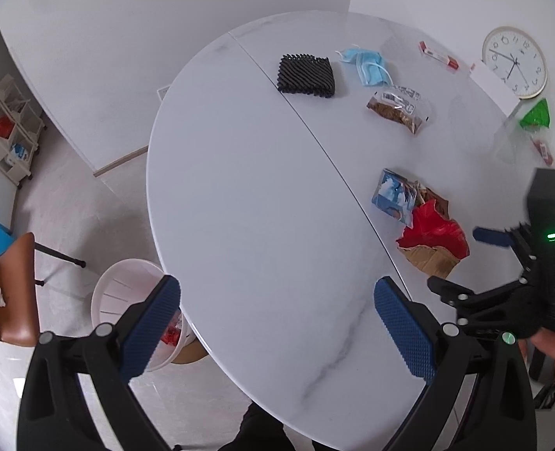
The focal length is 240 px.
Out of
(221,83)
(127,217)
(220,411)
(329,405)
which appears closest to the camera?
(329,405)

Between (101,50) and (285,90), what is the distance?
3.130 feet

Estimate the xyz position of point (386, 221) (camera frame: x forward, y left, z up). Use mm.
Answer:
(282, -138, 4)

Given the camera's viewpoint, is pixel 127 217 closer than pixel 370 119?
No

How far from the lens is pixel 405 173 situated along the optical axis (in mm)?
313

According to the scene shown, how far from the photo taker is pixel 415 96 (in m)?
0.328

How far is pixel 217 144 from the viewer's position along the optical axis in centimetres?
32.2

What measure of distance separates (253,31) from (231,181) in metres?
0.504

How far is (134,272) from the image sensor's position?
0.520 meters

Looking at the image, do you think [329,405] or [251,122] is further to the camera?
[251,122]

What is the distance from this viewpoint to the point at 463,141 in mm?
356

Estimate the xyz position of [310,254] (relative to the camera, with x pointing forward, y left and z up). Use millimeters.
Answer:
(264, -37, -32)

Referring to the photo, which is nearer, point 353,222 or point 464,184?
point 353,222

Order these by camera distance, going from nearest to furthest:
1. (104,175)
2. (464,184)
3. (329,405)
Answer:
(329,405) → (464,184) → (104,175)

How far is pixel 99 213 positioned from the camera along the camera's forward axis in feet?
3.613

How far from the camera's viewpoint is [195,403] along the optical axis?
77.8 centimetres

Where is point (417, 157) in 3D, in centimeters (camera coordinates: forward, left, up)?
(32.7, -22.5, 10.7)

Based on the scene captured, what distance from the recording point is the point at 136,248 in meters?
1.037

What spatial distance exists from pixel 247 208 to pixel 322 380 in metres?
0.215

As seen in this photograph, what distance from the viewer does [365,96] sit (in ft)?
1.247

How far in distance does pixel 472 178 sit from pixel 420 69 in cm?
36.4

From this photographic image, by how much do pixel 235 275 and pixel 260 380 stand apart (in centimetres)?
11.7

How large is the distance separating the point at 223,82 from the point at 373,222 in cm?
35.6
